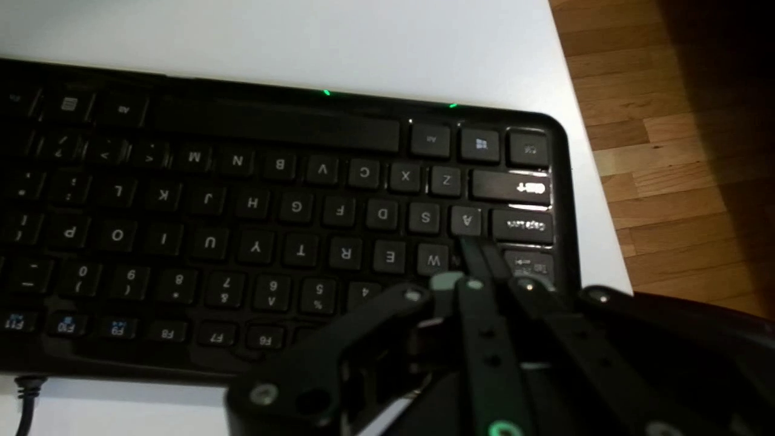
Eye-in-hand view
the key at (302, 250) width	1.4 centimetres.
the key at (302, 250) depth from viewpoint	19.0 centimetres.
